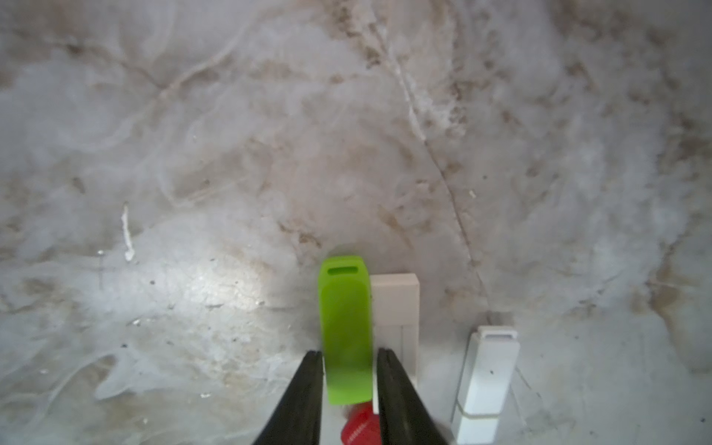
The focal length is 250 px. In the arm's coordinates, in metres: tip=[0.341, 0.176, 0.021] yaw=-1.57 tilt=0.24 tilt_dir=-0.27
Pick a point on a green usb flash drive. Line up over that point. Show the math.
Green usb flash drive: pixel (345, 327)
Where the gripper would land: (352, 363)
Error right in the picture ≈ -0.003 m
Error up in the picture ≈ 0.017 m
Picture right, in the arm's axes = (cos(yaw), sin(yaw)) = (cos(-1.57), sin(-1.57)) = (0.001, -1.000)
Picture up, in the arm's axes = (-sin(yaw), cos(yaw)) = (1.000, 0.001)
Move = error right * picture right + error up * picture up = -0.003 * (0.001, -1.000) + 0.017 * (1.000, 0.001) = (0.017, 0.003) m
Goal = tip + move = (0.341, 0.176) + (0.017, 0.003) = (0.358, 0.179) m
Distance to move = sqrt(0.017^2 + 0.003^2) = 0.017 m
Lined up already (within 0.02 m)? 0.017 < 0.02, so yes
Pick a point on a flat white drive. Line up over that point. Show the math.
Flat white drive: pixel (396, 297)
Where the gripper would land: (352, 363)
Error right in the picture ≈ 0.016 m
Error up in the picture ≈ 0.025 m
Picture right, in the arm's axes = (cos(yaw), sin(yaw)) = (cos(-1.57), sin(-1.57)) = (0.001, -1.000)
Picture up, in the arm's axes = (-sin(yaw), cos(yaw)) = (1.000, 0.001)
Move = error right * picture right + error up * picture up = 0.016 * (0.001, -1.000) + 0.025 * (1.000, 0.001) = (0.025, -0.016) m
Goal = tip + move = (0.341, 0.176) + (0.025, -0.016) = (0.366, 0.160) m
Distance to move = sqrt(0.025^2 + (-0.016)^2) = 0.030 m
Lined up already (within 0.02 m)? 0.030 >= 0.02, so no
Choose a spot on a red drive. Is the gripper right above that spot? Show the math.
Red drive: pixel (358, 426)
Where the gripper would land: (352, 363)
Error right in the picture ≈ 0.003 m
Error up in the picture ≈ -0.031 m
Picture right, in the arm's axes = (cos(yaw), sin(yaw)) = (cos(-1.57), sin(-1.57)) = (0.001, -1.000)
Picture up, in the arm's axes = (-sin(yaw), cos(yaw)) = (1.000, 0.001)
Move = error right * picture right + error up * picture up = 0.003 * (0.001, -1.000) + (-0.031) * (1.000, 0.001) = (-0.031, -0.003) m
Goal = tip + move = (0.341, 0.176) + (-0.031, -0.003) = (0.310, 0.173) m
Distance to move = sqrt((-0.031)^2 + (-0.003)^2) = 0.031 m
Lined up (within 0.02 m)? 0.031 >= 0.02, so no
